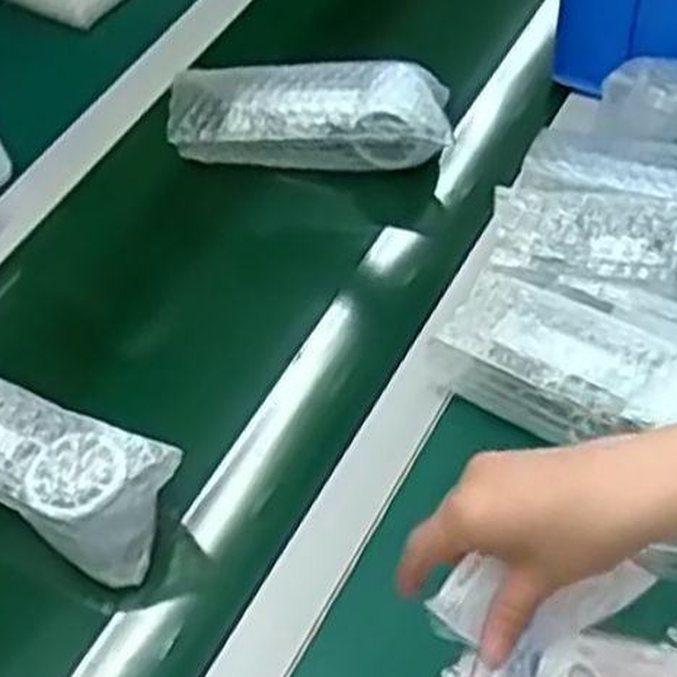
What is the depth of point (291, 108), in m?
0.77
